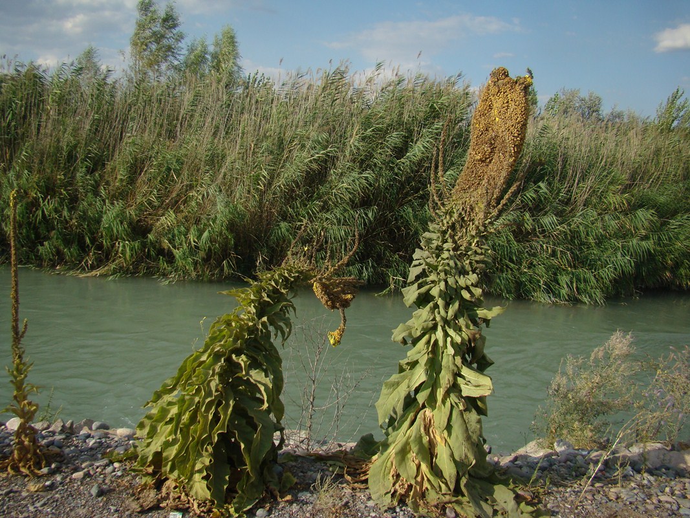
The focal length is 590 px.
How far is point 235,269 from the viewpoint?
31.6 ft

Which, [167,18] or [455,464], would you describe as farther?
[167,18]

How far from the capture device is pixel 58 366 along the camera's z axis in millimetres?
5785

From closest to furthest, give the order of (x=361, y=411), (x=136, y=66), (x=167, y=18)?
(x=361, y=411) < (x=136, y=66) < (x=167, y=18)

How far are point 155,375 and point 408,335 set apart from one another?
374 centimetres

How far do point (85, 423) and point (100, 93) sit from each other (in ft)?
28.5

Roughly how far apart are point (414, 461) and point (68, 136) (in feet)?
31.4

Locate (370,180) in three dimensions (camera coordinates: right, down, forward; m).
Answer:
(0.41, -1.26, 9.57)

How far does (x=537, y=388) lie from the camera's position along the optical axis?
600cm

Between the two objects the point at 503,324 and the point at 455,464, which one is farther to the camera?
the point at 503,324

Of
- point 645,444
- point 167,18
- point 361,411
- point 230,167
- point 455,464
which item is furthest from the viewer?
point 167,18

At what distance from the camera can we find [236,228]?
9.41 meters

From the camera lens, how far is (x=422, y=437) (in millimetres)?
2605

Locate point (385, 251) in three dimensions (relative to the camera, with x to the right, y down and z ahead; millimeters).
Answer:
(672, -123, 9789)

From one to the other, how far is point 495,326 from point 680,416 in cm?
421

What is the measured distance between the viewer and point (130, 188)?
9914mm

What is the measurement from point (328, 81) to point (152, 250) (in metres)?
4.19

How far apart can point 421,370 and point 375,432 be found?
2257mm

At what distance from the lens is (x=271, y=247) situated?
9602 millimetres

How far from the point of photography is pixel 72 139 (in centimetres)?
1020

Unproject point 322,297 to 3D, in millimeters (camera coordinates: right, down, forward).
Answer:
(-106, 180, 2781)

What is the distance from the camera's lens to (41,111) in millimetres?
10867
